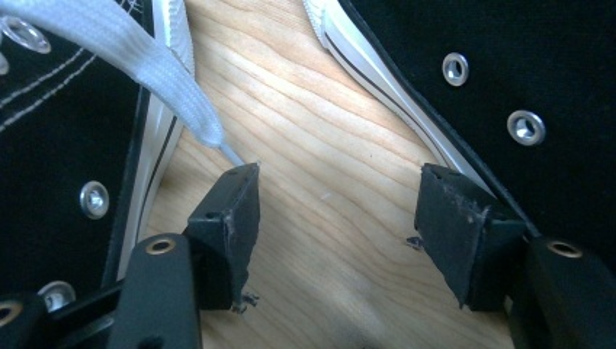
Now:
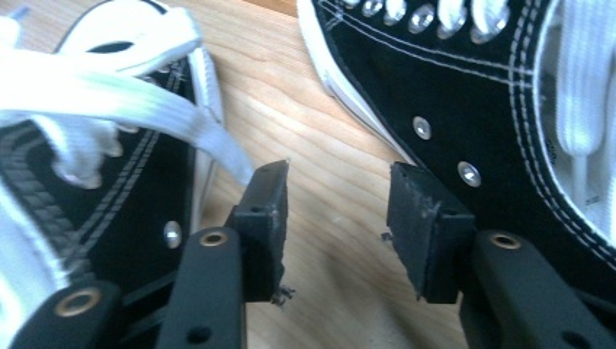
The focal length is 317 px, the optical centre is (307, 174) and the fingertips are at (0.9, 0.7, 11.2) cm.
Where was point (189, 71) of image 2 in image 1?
[149, 3]
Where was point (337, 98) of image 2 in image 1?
[335, 50]
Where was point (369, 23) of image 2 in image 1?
out of view
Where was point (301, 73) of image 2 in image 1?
[292, 26]
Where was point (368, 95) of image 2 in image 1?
[376, 37]
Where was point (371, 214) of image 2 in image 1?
[368, 190]
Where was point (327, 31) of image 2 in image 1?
out of view
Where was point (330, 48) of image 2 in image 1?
out of view
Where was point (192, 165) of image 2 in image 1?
[142, 114]
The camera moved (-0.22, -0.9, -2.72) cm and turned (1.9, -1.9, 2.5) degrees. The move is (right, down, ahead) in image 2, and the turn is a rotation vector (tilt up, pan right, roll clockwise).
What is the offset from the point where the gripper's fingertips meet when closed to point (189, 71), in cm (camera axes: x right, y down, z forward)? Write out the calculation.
Same point in image 1: (149, 3)
Lens distortion: small
Corrected for the turn = (149, 3) rotated by (-1.9, 1.9, -2.5) degrees = (158, 25)
Disparity in y = 25 - 71 = -46 px
Pixels from centre = 25 - 174 = -149 px
Depth = (focal length * move down - pixels from centre * move ahead) / disparity = (317 * (-0.9) - (-149) * (-2.72)) / (-46) = (-285.3 - 405.28) / (-46) = -690.58 / (-46) = 15.0 cm
Right of the camera = (x - centre x) * depth / focal length = (189 - 307) * 15.0 / 317 = -5.6 cm
Down from the camera = (y - centre y) * depth / focal length = (71 - 174) * 15.0 / 317 = -4.9 cm
Offset = (right, down, depth) - fingertips = (-5.6, -4.9, 15.0) - (0.9, 0.7, 11.2) = (-6.5, -5.6, 3.8) cm
Between the fingers? no
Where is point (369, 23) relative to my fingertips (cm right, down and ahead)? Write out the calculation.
Same point in image 1: out of view, so can't triangulate
Estimated depth ≈ 13.0 cm
Right of the camera = (x - centre x) * depth / focal length = (369 - 307) * 13.0 / 317 = 2.5 cm
Down from the camera = (y - centre y) * depth / focal length = (23 - 174) * 13.0 / 317 = -6.2 cm
Offset = (right, down, depth) - fingertips = (2.5, -6.2, 13.0) - (0.9, 0.7, 11.2) = (1.6, -6.9, 1.8) cm
Between the fingers? no
